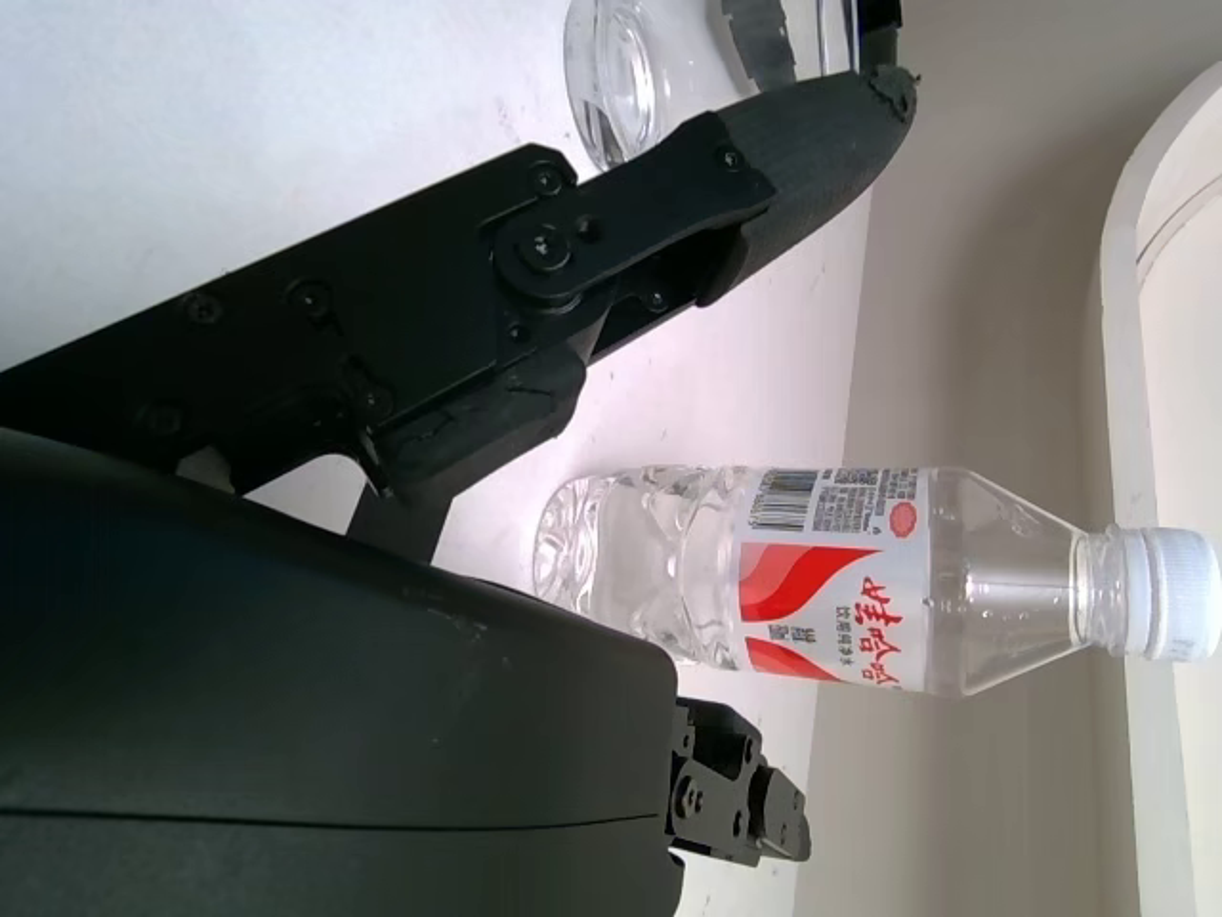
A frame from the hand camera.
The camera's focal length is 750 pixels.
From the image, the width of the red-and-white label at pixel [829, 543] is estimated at 5 cm.
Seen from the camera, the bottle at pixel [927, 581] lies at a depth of 18 cm.
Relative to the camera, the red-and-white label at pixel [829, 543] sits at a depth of 19 cm.
